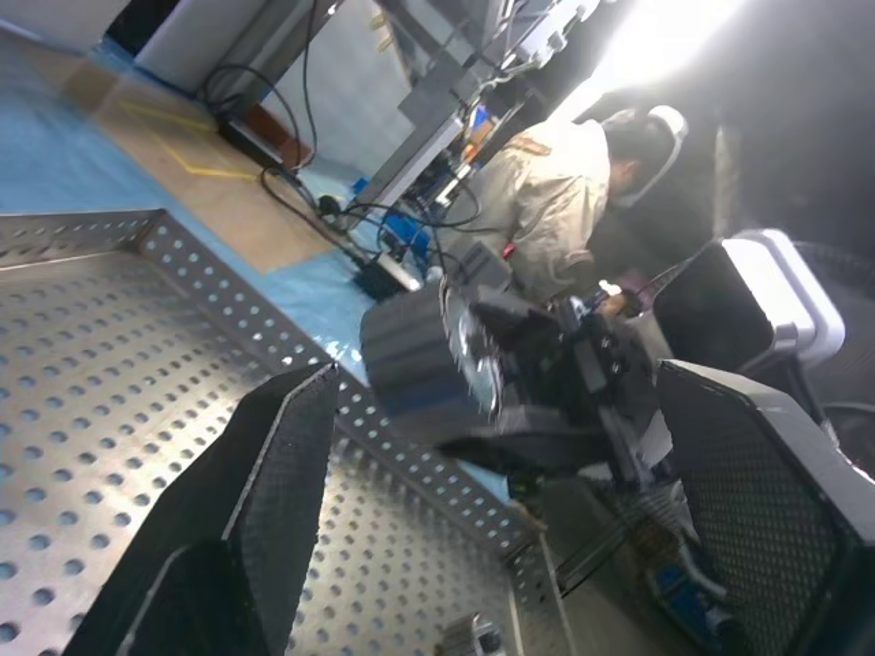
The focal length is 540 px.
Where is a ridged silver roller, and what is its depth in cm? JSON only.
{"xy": [429, 354], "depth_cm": 13.3}
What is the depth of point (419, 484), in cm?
42.9
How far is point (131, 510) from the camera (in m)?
0.22
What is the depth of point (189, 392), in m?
0.31
